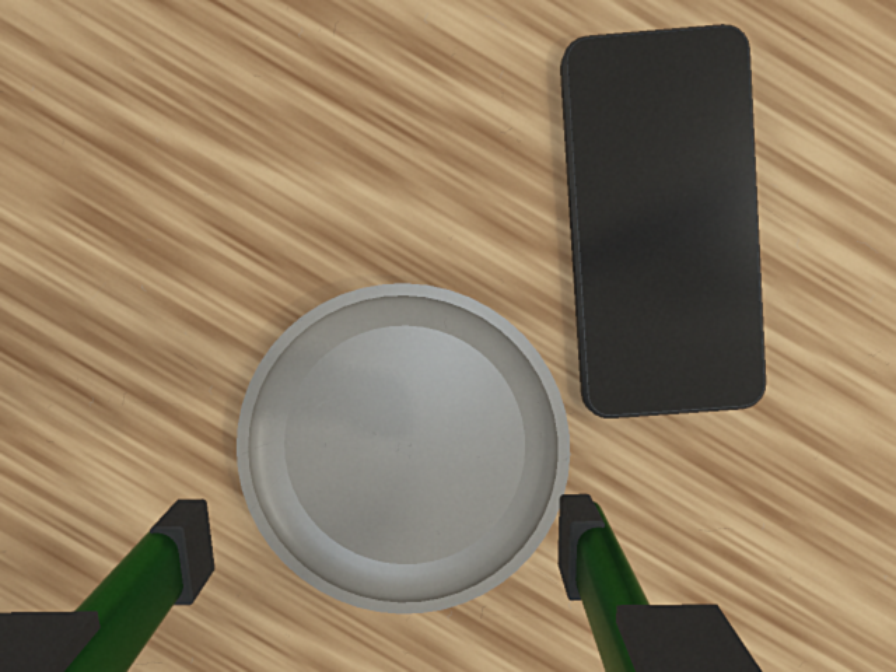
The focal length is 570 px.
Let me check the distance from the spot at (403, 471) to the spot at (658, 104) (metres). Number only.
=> 0.18
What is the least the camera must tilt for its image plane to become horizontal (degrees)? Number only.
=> 3
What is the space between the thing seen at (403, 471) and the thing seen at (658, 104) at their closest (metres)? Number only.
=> 0.01
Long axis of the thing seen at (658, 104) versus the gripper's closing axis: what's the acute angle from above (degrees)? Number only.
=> 87
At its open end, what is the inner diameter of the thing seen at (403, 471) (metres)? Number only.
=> 0.13
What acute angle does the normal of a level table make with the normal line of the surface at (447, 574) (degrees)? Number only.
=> 22
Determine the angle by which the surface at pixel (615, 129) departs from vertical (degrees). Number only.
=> 90
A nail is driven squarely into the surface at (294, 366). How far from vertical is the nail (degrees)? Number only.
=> 22
